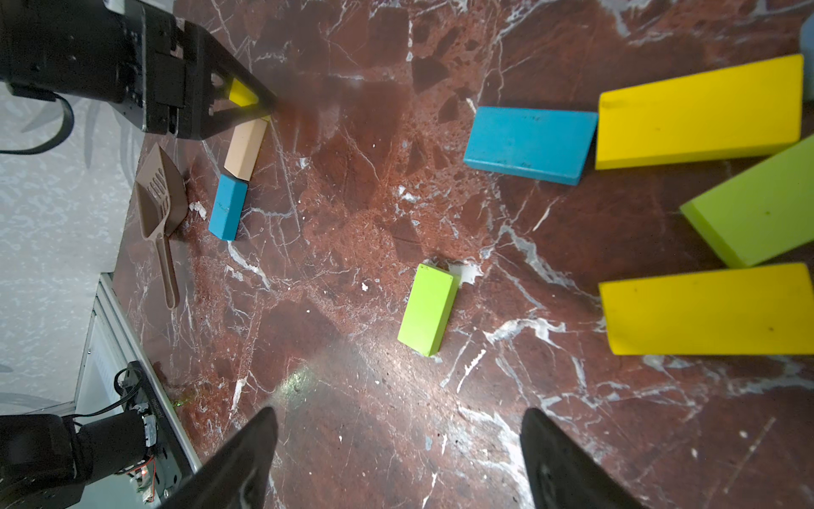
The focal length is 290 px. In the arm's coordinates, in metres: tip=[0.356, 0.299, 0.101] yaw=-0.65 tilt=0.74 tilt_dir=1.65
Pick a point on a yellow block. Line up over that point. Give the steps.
Yellow block: pixel (722, 113)
Going straight down, the gripper lands at: (478, 354)
Offset right in the image ≈ 0.102 m
Offset up in the image ≈ 0.105 m
Image right, in the arm's axes = (cos(yaw), sin(yaw)) = (cos(-0.65), sin(-0.65)) = (0.796, -0.605)
Image up, in the arm's axes = (-sin(yaw), cos(yaw)) = (0.605, 0.796)
Move = offset right × image right + offset up × image up = 0.102 × (0.796, -0.605) + 0.105 × (0.605, 0.796) = (0.145, 0.022) m
New position = tip + move = (0.356, 0.299) + (0.145, 0.022) = (0.501, 0.321) m
Length of the move = √(0.145² + 0.022²) = 0.147 m
Lined up to begin with (within 0.02 m)? 0.147 ≥ 0.02, so no
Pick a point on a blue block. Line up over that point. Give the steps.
Blue block: pixel (535, 144)
Going straight down, the gripper lands at: (478, 354)
Offset right in the image ≈ 0.035 m
Offset up in the image ≈ 0.109 m
Image right, in the arm's axes = (cos(yaw), sin(yaw)) = (cos(-0.65), sin(-0.65)) = (0.796, -0.605)
Image up, in the arm's axes = (-sin(yaw), cos(yaw)) = (0.605, 0.796)
Move = offset right × image right + offset up × image up = 0.035 × (0.796, -0.605) + 0.109 × (0.605, 0.796) = (0.094, 0.066) m
New position = tip + move = (0.356, 0.299) + (0.094, 0.066) = (0.450, 0.365) m
Length of the move = √(0.094² + 0.066²) = 0.115 m
Lined up to begin with (within 0.02 m)? 0.115 ≥ 0.02, so no
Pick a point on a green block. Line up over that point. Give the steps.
Green block: pixel (433, 290)
Going straight down, the gripper lands at: (478, 354)
Offset right in the image ≈ -0.024 m
Offset up in the image ≈ 0.036 m
Image right, in the arm's axes = (cos(yaw), sin(yaw)) = (cos(-0.65), sin(-0.65)) = (0.796, -0.605)
Image up, in the arm's axes = (-sin(yaw), cos(yaw)) = (0.605, 0.796)
Move = offset right × image right + offset up × image up = -0.024 × (0.796, -0.605) + 0.036 × (0.605, 0.796) = (0.003, 0.043) m
New position = tip + move = (0.356, 0.299) + (0.003, 0.043) = (0.359, 0.342) m
Length of the move = √(0.003² + 0.043²) = 0.043 m
Lined up to begin with (within 0.02 m)? 0.043 ≥ 0.02, so no
